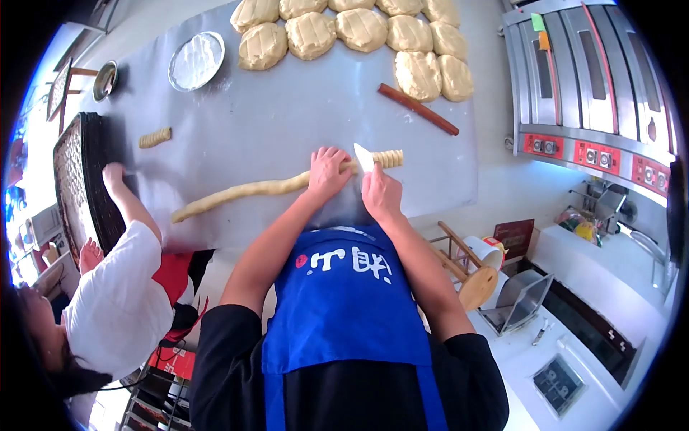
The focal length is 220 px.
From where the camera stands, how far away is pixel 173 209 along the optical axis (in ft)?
1.90

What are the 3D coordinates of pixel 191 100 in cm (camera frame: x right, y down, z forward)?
(-46.3, -33.1, 47.7)

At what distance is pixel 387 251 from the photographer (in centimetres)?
49.1

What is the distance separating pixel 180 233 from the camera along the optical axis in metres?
0.59

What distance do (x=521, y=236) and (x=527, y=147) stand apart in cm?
100.1

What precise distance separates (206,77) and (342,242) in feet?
1.91

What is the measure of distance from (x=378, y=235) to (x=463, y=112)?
0.48 metres

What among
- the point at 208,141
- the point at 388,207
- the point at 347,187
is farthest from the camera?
the point at 347,187

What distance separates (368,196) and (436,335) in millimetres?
331

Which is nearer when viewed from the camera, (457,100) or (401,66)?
(401,66)

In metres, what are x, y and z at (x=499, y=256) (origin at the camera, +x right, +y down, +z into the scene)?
(1.264, 0.371, 1.491)

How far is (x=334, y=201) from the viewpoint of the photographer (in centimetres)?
71.0

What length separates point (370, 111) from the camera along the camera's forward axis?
56.1 cm

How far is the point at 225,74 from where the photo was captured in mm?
478

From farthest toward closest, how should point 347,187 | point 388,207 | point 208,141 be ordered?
point 347,187
point 208,141
point 388,207

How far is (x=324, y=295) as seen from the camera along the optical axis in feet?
1.04

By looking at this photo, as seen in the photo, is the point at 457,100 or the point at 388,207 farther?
the point at 457,100

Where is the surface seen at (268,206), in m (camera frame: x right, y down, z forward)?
(-0.217, -0.015, 0.589)

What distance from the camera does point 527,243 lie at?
1829 millimetres

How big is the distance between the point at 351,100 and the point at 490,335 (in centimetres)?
138.3

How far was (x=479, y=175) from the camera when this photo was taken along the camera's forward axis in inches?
66.23

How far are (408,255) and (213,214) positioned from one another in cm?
54.0
